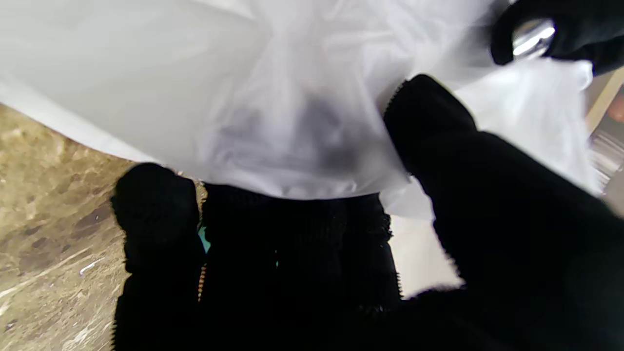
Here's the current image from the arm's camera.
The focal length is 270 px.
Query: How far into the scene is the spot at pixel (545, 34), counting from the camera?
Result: 0.088 m from the camera.
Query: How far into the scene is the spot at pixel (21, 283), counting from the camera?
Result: 0.139 m from the camera.
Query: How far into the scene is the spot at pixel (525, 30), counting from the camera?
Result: 0.089 m from the camera.
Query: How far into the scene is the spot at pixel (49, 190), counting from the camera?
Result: 0.119 m from the camera.
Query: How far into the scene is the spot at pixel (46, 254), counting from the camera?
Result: 0.141 m from the camera.
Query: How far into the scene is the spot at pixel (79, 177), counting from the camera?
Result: 0.128 m from the camera.
